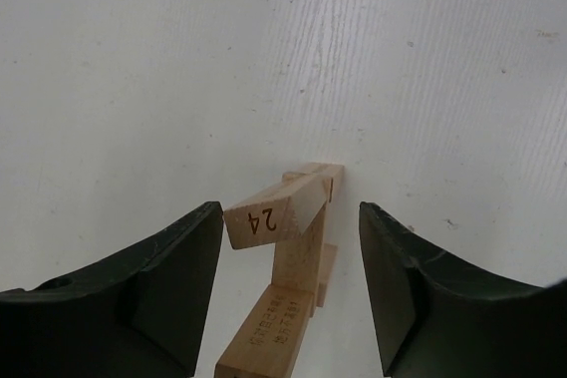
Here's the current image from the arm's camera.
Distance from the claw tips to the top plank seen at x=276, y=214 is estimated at 2 centimeters.
